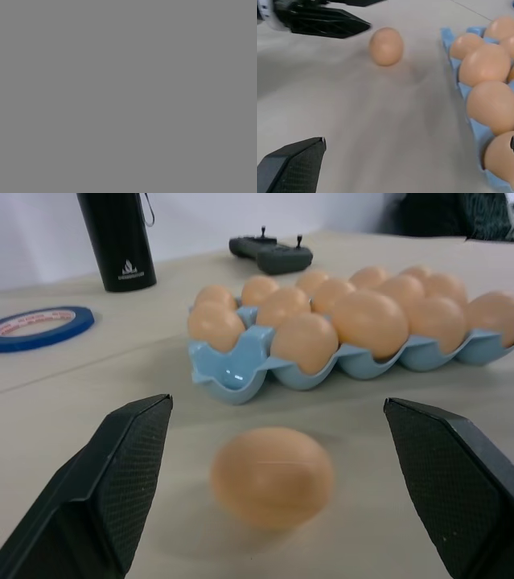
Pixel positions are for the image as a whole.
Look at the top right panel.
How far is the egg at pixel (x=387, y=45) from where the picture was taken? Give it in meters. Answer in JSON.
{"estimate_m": 0.305}
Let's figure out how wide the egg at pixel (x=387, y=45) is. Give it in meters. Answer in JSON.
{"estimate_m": 0.040}
